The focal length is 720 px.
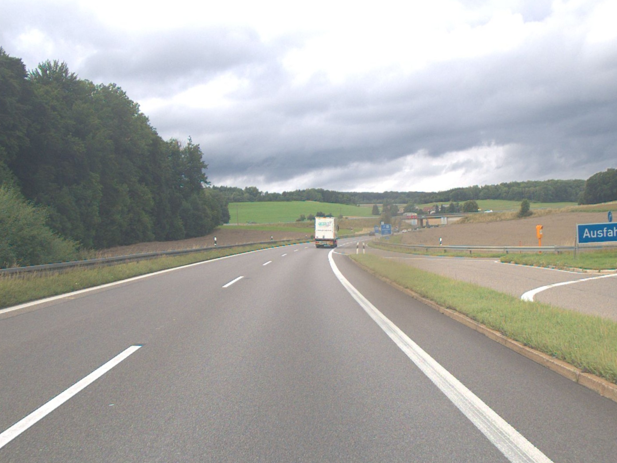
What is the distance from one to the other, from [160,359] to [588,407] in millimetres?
5086

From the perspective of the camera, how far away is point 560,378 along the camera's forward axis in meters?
7.96

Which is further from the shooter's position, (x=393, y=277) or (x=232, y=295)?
(x=393, y=277)

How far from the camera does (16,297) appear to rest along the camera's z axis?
53.5ft

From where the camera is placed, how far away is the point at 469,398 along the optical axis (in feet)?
22.8

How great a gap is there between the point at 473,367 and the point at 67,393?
466 cm

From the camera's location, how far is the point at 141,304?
16.3m

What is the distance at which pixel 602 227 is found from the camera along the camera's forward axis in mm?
35153

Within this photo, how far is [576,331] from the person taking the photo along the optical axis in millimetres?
9762

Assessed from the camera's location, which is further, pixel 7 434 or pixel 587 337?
pixel 587 337

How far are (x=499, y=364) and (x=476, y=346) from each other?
51.0 inches

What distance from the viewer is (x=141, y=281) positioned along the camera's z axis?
82.1ft

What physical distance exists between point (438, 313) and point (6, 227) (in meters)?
11.7

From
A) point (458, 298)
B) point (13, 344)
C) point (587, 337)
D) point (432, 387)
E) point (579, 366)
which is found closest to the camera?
point (432, 387)

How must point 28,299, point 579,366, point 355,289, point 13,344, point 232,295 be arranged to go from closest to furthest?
point 579,366
point 13,344
point 28,299
point 232,295
point 355,289

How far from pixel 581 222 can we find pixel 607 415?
30.8 meters

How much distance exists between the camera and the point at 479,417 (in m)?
6.20

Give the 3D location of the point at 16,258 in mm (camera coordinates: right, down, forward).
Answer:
(-7637, 680, 18680)

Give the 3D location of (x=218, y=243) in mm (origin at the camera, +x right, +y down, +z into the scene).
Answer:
(-6853, 894, 54330)

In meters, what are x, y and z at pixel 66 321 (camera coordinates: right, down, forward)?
(-4.34, 1.55, 12.84)

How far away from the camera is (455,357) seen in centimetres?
944

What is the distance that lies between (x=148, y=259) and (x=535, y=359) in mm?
24987

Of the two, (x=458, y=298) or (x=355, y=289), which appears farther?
(x=355, y=289)
